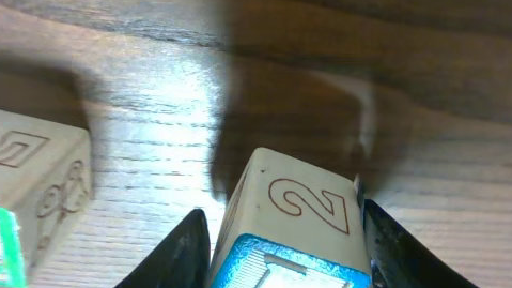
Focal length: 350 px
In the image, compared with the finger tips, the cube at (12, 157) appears higher.
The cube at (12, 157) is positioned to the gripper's left.
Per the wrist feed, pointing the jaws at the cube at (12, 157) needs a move up.
